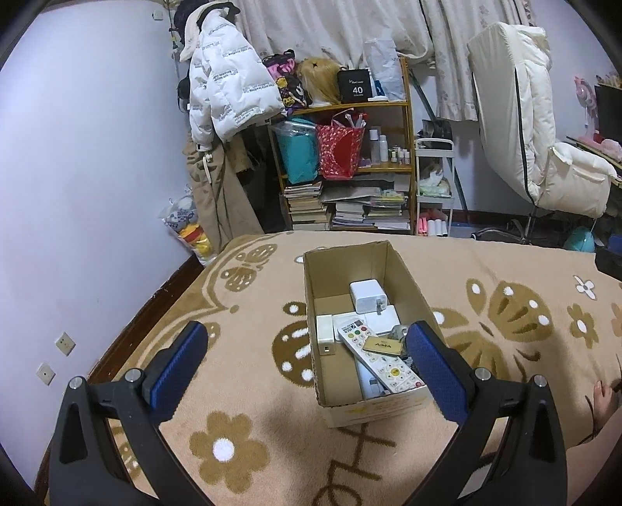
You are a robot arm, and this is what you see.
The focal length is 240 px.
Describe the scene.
A two-fingered gripper with blue pads reaches over a bed with a tan flower and butterfly blanket, where an open cardboard box holds a remote and white adapters. Behind the bed are a cluttered wooden shelf, hanging coats, a small white cart and a cream padded chair. Pale curtains hang along the back wall.
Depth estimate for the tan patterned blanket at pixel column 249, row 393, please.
30.3 centimetres
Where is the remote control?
In the open cardboard box
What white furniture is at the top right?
Chair
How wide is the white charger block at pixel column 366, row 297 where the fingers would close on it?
5.5 centimetres
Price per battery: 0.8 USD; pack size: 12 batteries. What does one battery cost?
One battery costs 0.8 USD.
